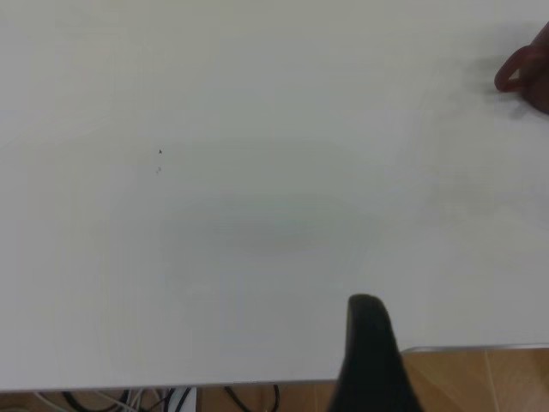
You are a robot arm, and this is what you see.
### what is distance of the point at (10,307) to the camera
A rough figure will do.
about 19 inches

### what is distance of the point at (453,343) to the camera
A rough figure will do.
about 18 inches

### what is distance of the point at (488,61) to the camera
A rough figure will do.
about 23 inches

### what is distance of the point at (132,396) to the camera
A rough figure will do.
about 60 inches

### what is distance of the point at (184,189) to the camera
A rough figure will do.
about 21 inches

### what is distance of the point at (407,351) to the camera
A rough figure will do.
about 18 inches

